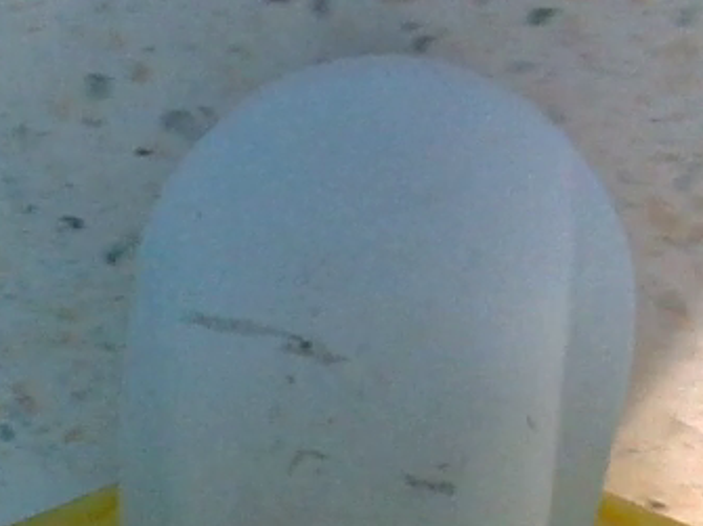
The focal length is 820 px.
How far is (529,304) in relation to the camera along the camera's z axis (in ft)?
0.20

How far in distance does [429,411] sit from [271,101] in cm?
2.7

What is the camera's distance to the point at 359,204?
6.0 centimetres

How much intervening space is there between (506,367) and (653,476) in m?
0.04

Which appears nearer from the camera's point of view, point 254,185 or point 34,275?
point 254,185

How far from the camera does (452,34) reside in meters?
0.08

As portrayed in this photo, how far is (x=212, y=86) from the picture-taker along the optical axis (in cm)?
8.5

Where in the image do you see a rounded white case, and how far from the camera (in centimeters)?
(374, 357), 6.1 centimeters

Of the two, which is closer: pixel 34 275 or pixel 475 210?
pixel 475 210

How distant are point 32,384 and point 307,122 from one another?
0.06m

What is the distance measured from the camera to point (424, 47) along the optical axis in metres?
0.08

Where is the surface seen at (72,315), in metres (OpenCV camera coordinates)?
(-0.032, 0.006, 0.094)

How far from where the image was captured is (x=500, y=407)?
0.06 m

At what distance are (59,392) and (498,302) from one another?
0.197 feet

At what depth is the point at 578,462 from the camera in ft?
0.22

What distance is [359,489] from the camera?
0.06 meters

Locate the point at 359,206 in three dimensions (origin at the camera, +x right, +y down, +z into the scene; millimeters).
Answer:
(1, -4, 60)
